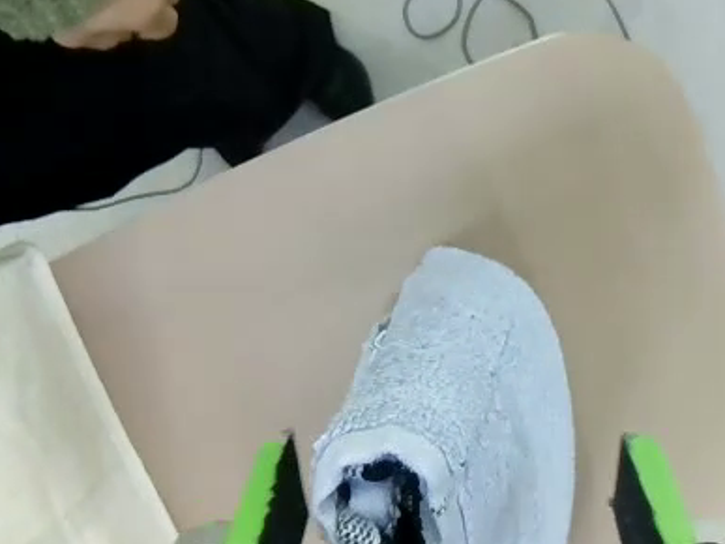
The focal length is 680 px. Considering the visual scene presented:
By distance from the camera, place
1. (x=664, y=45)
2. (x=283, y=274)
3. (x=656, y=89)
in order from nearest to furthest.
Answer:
(x=656, y=89)
(x=283, y=274)
(x=664, y=45)

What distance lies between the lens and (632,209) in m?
0.262

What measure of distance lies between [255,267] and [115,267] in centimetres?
8.0

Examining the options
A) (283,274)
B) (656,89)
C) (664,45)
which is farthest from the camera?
(664,45)

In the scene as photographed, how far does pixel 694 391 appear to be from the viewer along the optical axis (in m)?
0.271

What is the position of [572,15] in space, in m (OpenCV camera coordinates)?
(0.343, -0.432, 1.049)

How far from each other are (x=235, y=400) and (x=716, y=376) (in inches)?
8.95

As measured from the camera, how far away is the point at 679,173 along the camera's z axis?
0.254 metres

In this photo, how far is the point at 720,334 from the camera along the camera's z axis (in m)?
0.262

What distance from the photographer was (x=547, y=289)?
0.915 ft

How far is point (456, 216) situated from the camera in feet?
0.926

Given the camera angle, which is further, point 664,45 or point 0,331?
point 664,45

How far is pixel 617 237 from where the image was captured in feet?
0.874

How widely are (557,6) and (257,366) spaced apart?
0.955 metres

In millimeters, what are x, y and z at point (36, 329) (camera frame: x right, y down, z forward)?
(-169, 29, 324)

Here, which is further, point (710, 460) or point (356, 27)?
point (356, 27)

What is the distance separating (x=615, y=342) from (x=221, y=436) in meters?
0.198

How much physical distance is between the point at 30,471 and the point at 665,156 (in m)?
0.316

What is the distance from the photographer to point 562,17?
3.458ft

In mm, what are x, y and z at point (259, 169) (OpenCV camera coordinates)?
(-47, -45, 301)

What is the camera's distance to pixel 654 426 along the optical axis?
0.914ft

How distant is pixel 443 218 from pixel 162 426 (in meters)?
0.186

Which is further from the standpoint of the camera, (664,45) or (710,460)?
(664,45)
